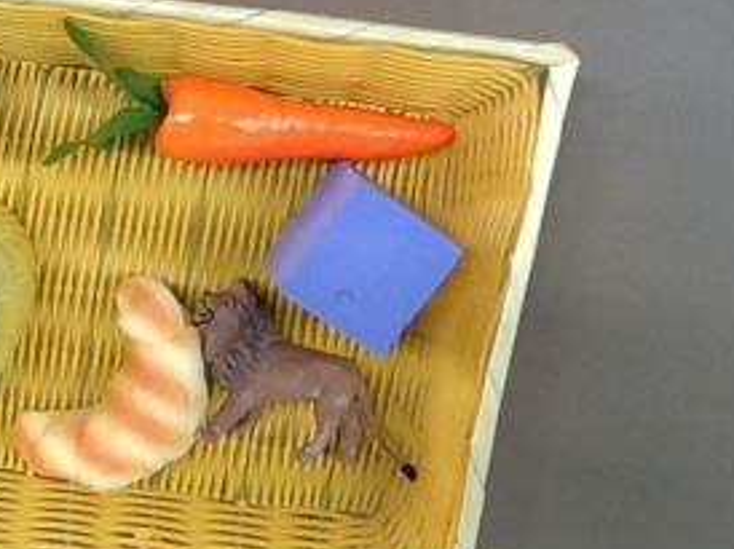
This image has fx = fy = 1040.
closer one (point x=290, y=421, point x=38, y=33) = Point x=38, y=33
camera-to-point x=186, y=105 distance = 0.470 meters
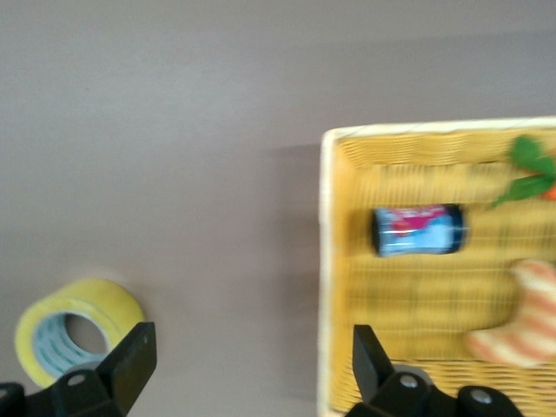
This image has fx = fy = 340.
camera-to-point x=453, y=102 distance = 0.333 meters
